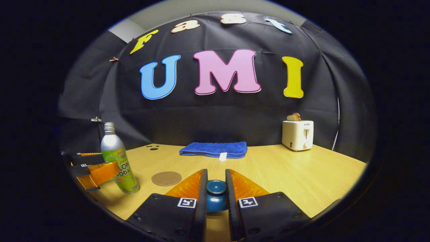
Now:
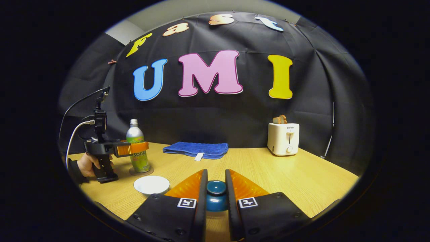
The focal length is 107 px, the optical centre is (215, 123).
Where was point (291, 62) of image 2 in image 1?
[302, 64]
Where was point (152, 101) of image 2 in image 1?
[163, 100]
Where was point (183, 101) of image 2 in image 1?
[198, 100]
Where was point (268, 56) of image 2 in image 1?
[283, 57]
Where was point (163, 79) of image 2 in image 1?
[176, 76]
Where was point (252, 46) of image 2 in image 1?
[267, 47]
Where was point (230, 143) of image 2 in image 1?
[247, 142]
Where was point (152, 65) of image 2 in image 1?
[163, 61]
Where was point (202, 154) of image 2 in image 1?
[225, 153]
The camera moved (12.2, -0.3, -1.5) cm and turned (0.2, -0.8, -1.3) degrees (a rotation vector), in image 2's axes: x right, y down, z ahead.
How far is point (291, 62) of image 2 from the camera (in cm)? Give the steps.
Same point in image 1: (302, 64)
Lens distortion: too large to triangulate
Depth by eye ≈ 45.1 cm
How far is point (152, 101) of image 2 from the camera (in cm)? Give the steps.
Same point in image 1: (163, 100)
Lens distortion: too large to triangulate
Depth by eye ≈ 66.9 cm
